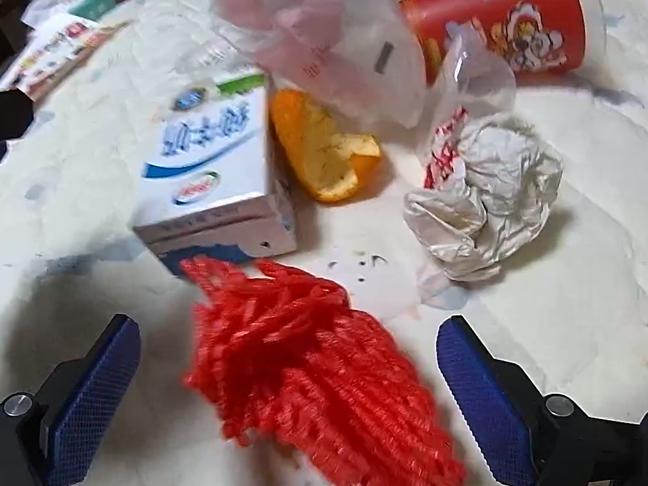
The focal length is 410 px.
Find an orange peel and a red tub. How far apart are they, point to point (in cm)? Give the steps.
Orange peel: at (324, 157), depth ~ 18.9 cm
Red tub: at (504, 12), depth ~ 18.2 cm
Difference in the image plane ~ 13.0 cm
Depth difference = 18.9 - 18.2 = 0.7 cm
Total distance = sqrt(difference in the image plane**2 + depth difference**2) = sqrt(13.0**2 + 0.7**2) = 13.0 cm
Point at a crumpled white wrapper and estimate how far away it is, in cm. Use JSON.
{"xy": [490, 198], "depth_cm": 13.4}
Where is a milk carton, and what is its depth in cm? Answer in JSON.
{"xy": [212, 171], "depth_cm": 17.2}
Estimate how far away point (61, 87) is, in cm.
45.1
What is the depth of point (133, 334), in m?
0.11
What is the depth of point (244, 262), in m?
0.18
